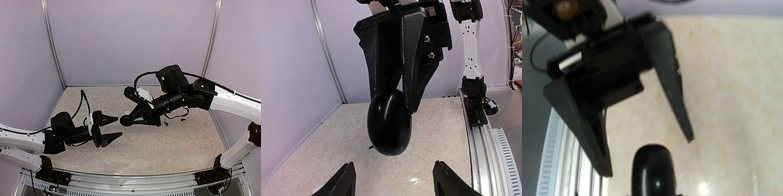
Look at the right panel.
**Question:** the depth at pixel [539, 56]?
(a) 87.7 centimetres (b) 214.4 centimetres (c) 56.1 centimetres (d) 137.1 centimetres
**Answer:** c

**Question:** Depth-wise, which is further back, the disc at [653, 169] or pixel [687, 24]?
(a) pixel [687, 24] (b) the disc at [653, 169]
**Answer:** a

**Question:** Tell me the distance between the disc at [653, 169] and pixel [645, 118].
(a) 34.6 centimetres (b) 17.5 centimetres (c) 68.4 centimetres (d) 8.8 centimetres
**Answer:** a

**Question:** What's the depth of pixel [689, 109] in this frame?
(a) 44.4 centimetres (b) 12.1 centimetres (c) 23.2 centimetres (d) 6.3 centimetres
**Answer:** a

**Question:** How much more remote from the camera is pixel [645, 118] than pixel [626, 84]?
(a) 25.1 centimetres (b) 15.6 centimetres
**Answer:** a

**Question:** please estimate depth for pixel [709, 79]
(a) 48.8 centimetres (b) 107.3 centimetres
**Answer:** a

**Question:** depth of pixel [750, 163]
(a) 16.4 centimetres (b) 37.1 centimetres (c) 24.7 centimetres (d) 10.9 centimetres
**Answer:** b

